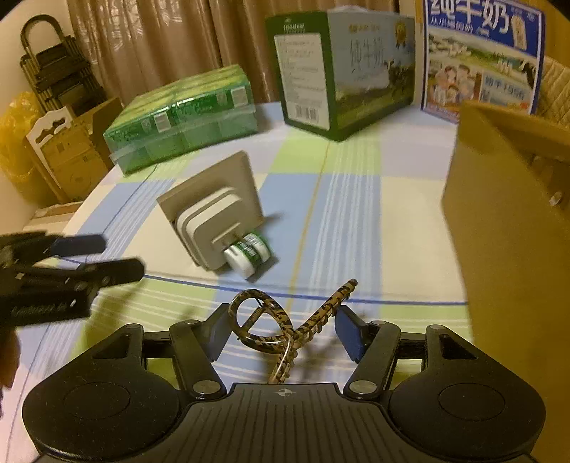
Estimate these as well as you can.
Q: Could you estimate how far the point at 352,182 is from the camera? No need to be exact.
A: 12 in
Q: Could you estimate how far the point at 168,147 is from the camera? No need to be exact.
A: 16 in
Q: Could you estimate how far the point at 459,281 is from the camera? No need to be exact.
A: 8 in
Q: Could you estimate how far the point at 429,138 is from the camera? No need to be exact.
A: 14 in
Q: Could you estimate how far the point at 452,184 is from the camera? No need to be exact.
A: 9 in
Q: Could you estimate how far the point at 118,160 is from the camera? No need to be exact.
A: 15 in
